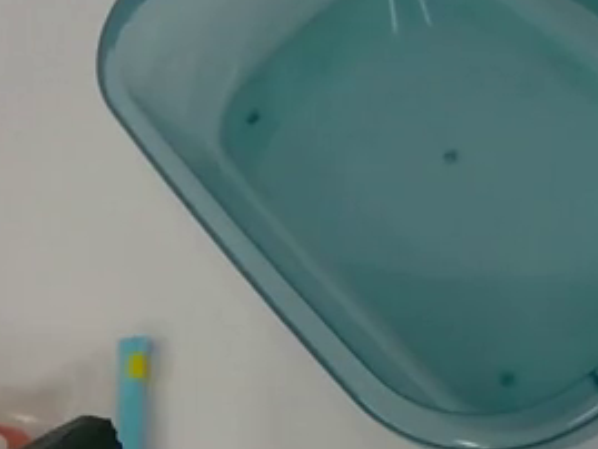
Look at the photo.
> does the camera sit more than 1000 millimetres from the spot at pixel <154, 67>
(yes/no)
No
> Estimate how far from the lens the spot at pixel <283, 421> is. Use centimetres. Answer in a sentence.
The distance between the lens and the spot at pixel <283, 421> is 44.7 centimetres.
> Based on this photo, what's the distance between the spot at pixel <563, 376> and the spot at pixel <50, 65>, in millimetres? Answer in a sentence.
The spot at pixel <563, 376> and the spot at pixel <50, 65> are 423 millimetres apart.
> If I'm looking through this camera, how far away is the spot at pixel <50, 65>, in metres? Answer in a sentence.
The camera is separated from the spot at pixel <50, 65> by 0.642 metres.
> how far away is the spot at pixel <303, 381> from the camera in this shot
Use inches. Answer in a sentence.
The distance between the lens and the spot at pixel <303, 381> is 17.9 inches.
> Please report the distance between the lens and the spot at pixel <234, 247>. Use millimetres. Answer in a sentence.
The estimated depth of the spot at pixel <234, 247> from the camera is 405 millimetres.
